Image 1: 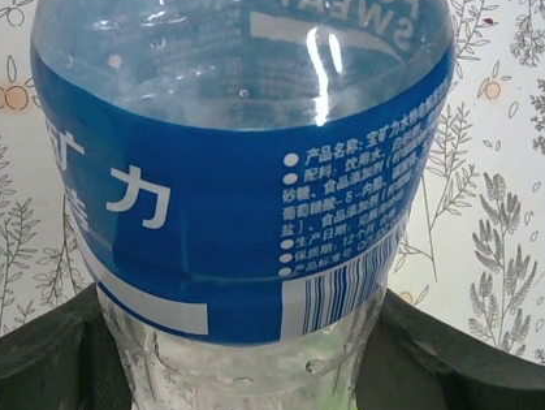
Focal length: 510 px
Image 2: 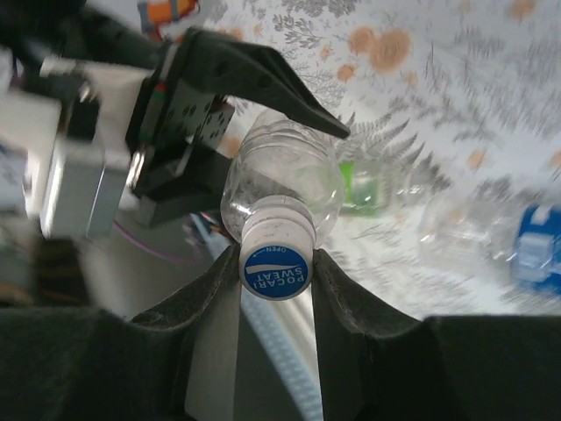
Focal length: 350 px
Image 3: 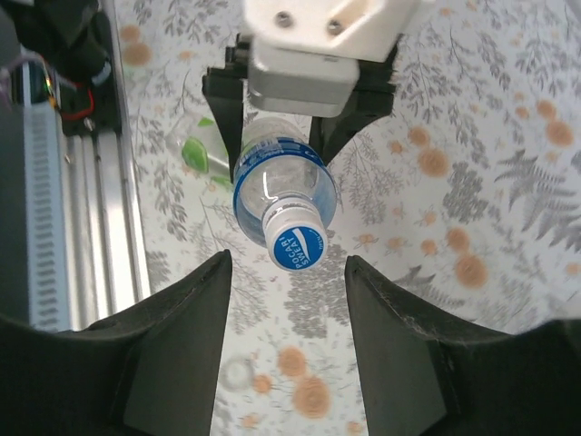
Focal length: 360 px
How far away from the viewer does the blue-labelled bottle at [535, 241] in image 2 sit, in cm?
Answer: Looks like 23.3 cm.
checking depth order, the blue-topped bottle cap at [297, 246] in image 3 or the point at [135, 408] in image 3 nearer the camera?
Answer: The point at [135, 408] in image 3, it seems.
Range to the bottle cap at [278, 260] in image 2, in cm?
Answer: About 12.7 cm from the camera.
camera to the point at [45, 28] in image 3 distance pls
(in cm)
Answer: The point at [45, 28] in image 3 sits about 36.4 cm away.
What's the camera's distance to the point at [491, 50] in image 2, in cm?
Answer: Estimated at 30.9 cm.
